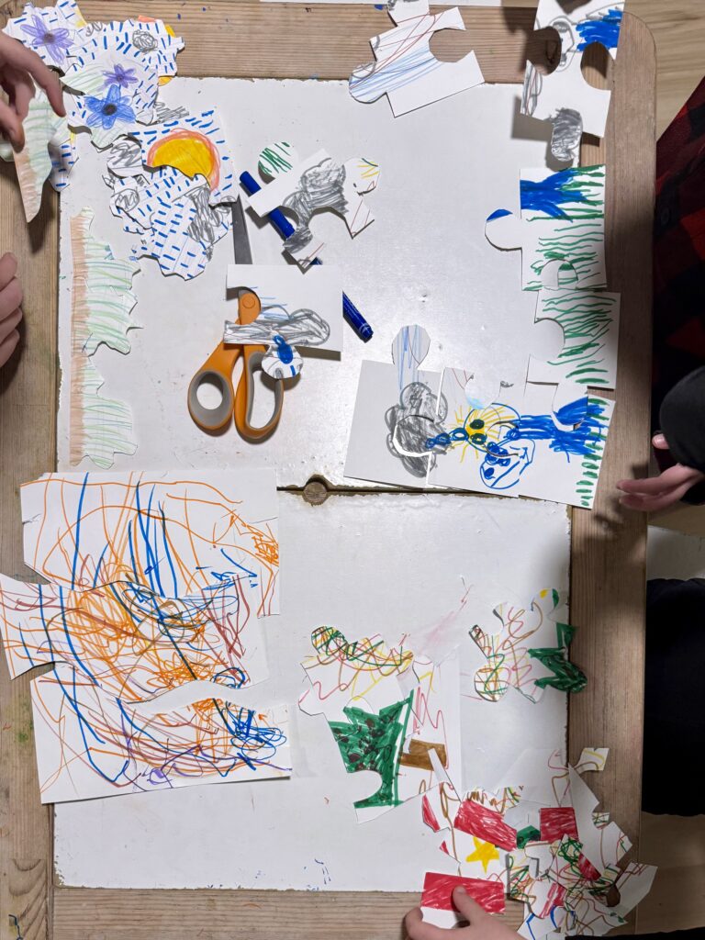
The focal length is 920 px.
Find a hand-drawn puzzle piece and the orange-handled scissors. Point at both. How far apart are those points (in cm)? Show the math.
Hand-drawn puzzle piece: at (147, 741), depth ~ 70.9 cm
Orange-handled scissors: at (228, 361), depth ~ 71.0 cm
Gap across the image ~ 30.0 cm
Depth gap = 71.0 - 70.9 = 0.1 cm
Total distance = sqrt(gap across the image**2 + depth gap**2) = sqrt(30.0**2 + 0.1**2) = 30.0 cm
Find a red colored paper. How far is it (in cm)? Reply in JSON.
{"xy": [472, 886], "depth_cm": 70.4}
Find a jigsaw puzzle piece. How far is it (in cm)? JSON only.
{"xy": [397, 416], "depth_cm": 70.9}
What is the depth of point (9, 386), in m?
0.715
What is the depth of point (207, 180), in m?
0.707
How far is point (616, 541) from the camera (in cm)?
70.8
